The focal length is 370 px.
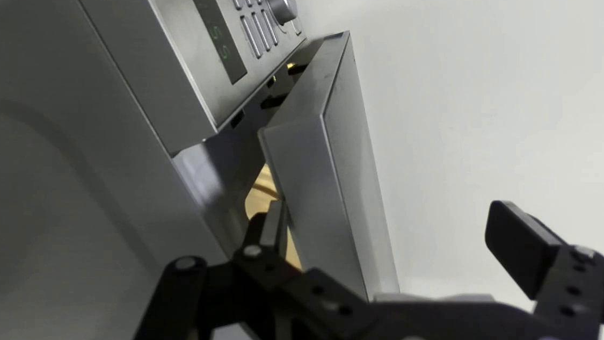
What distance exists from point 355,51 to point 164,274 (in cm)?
31.0

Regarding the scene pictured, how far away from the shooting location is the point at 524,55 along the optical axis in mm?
341

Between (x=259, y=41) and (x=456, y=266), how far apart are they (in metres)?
0.392

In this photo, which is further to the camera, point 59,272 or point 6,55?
point 59,272

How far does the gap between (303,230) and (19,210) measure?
133mm

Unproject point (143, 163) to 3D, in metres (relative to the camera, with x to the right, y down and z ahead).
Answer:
(-0.065, -0.003, 0.153)

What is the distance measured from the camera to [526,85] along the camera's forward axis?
1.158 ft

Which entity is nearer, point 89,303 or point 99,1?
point 99,1

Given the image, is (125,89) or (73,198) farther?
(73,198)

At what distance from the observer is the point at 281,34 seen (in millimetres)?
266

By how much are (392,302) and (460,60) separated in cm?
32.6

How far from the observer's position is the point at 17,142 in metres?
0.158

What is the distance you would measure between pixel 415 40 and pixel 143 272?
30.5cm

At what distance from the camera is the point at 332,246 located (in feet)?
0.569

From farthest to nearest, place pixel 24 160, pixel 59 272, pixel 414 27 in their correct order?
1. pixel 414 27
2. pixel 59 272
3. pixel 24 160

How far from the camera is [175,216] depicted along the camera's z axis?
0.164 meters

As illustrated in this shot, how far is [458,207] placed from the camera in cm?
42.8

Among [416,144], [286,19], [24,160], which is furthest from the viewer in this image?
[416,144]

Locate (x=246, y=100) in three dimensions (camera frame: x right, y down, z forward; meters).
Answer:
(-0.027, -0.033, 0.177)

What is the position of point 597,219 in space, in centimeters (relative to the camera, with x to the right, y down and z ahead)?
(33.7, 5.6, 40.8)

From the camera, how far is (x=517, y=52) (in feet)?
1.117

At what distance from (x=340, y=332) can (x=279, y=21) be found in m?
0.239

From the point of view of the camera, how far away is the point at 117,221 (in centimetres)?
17.0
